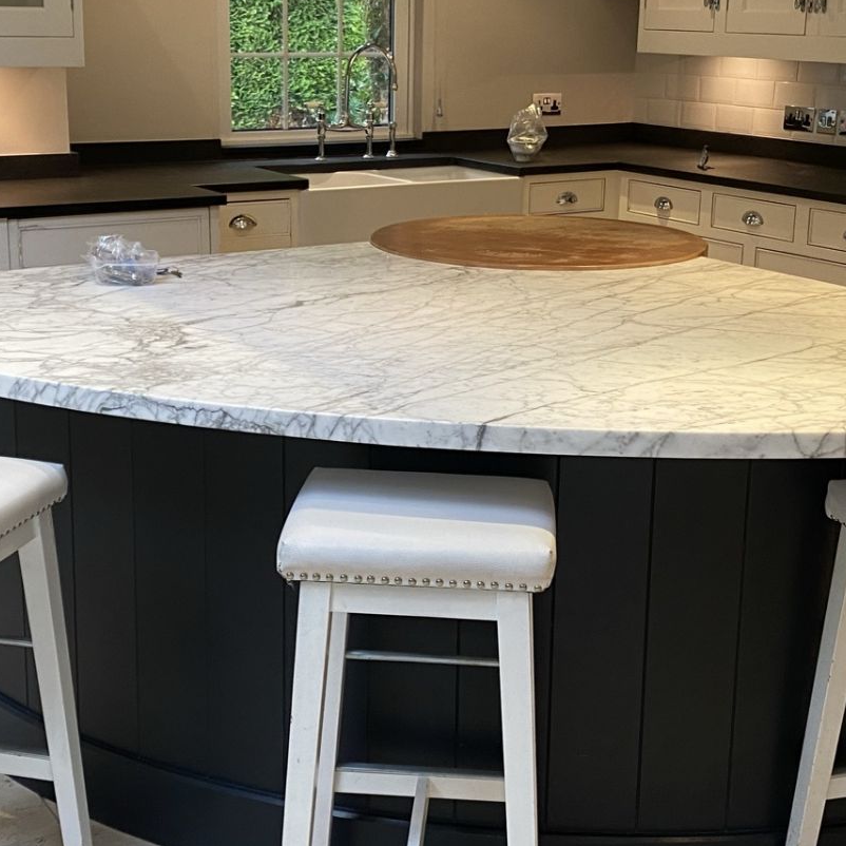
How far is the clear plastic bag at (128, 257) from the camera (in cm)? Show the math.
Edge pixels: (92, 243), (178, 276)
Physical size ≈ 18.1 cm
Size in the image = √((178 − 92)² + (276 − 243)²) = 92 px
Focal length ≈ 1500 px
Depth = focal length × physical size / size in the image = 1500 × 18.1 / 92 = 295.1 cm
